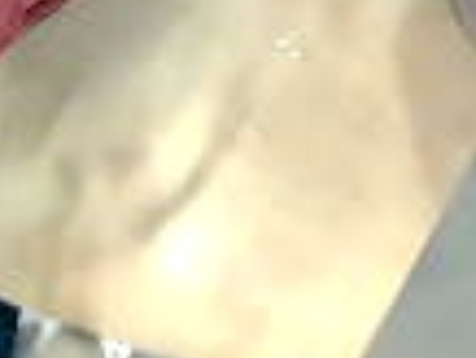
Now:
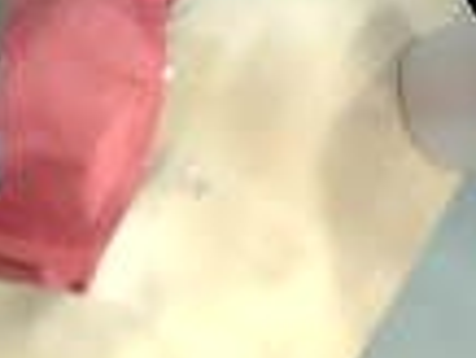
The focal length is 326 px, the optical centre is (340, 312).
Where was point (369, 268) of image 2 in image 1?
[443, 138]
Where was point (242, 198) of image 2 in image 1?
[335, 65]
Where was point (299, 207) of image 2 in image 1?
[380, 78]
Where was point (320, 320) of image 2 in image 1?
[401, 181]
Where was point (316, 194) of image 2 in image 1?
[393, 69]
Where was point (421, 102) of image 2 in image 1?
[470, 3]
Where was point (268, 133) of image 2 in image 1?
[353, 20]
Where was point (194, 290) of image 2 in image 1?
[297, 133]
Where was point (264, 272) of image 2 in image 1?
[353, 127]
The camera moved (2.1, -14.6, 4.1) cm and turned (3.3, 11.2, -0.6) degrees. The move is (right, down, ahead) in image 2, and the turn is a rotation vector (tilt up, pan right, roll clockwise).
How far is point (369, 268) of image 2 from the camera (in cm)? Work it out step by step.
Match in image 1: (443, 138)
Lens distortion: too large to triangulate
Depth ≈ 36.9 cm
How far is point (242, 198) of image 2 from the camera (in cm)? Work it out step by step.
Match in image 1: (335, 65)
Lens distortion: too large to triangulate
Depth ≈ 25.8 cm
